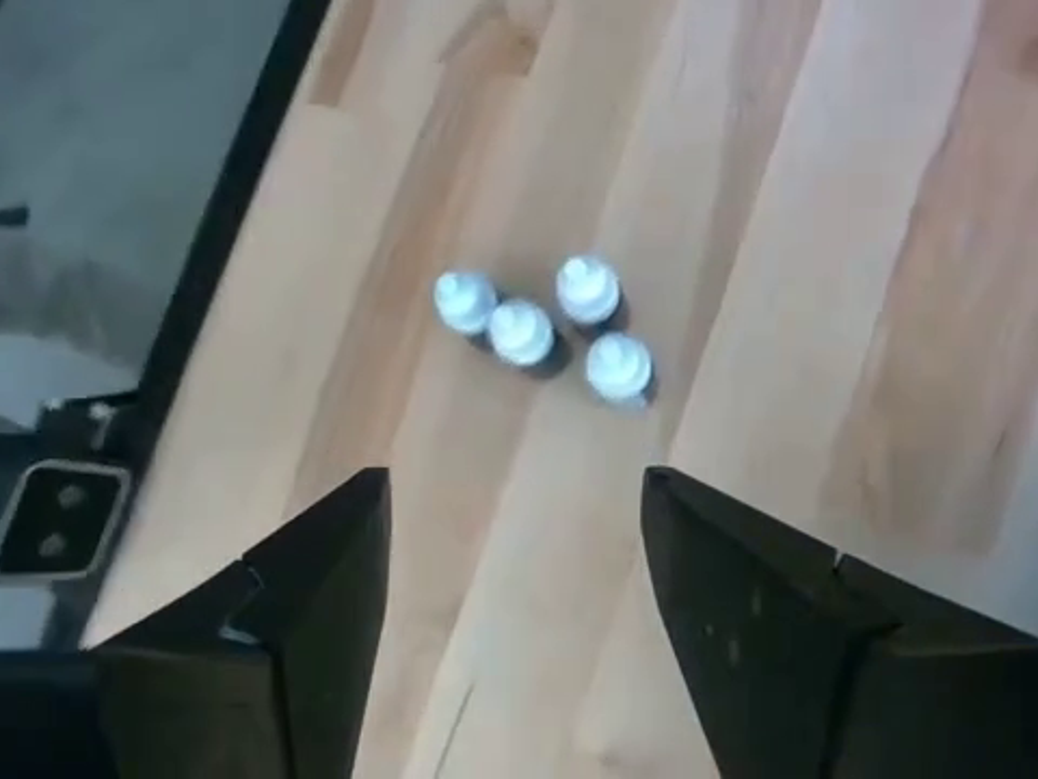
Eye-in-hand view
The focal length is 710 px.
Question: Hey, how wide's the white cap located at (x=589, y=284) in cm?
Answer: 1.8 cm

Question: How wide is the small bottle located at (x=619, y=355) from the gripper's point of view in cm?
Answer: 1.8 cm

